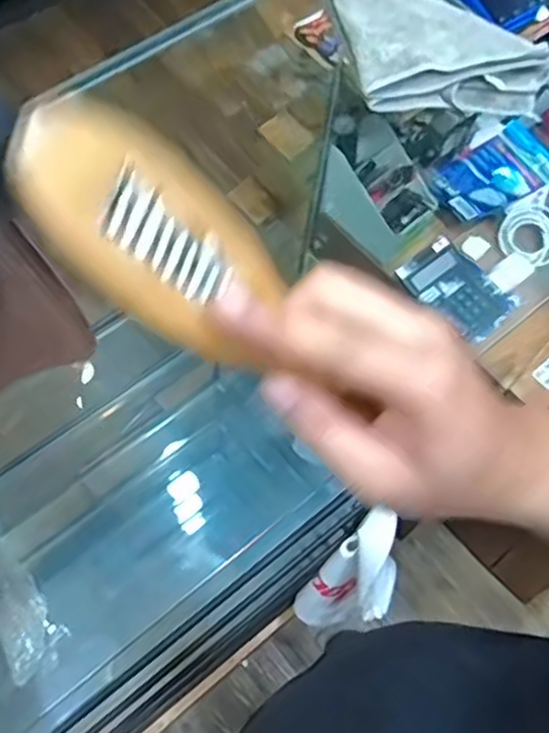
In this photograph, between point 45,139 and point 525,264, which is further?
point 525,264

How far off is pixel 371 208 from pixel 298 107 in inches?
6.67

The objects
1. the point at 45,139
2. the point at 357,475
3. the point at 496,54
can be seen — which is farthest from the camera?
the point at 496,54

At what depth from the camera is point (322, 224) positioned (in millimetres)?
1067

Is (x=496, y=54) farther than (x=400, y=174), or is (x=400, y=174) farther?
(x=400, y=174)

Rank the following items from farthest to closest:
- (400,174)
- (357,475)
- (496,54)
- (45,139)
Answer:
(400,174) > (496,54) > (357,475) > (45,139)

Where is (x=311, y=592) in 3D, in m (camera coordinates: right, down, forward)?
(0.069, 0.424, 1.290)

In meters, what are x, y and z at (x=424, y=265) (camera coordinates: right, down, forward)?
(0.218, -0.146, 1.033)

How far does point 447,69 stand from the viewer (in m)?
0.590

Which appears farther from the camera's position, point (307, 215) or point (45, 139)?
point (307, 215)

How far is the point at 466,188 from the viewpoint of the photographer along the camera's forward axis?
3.673ft

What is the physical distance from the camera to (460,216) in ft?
3.517

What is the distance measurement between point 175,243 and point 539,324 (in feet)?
2.965

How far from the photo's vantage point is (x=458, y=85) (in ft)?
1.966

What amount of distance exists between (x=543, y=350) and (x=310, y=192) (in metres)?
0.412

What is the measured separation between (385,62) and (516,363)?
21.55 inches

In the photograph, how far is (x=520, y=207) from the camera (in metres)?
1.088

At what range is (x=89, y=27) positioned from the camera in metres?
2.455

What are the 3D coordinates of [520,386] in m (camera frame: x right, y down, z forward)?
(0.342, 0.029, 0.982)

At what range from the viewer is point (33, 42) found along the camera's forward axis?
2.459m

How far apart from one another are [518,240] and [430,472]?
0.847 metres

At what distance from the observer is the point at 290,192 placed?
3.403 ft

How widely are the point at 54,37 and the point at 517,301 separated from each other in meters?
2.080
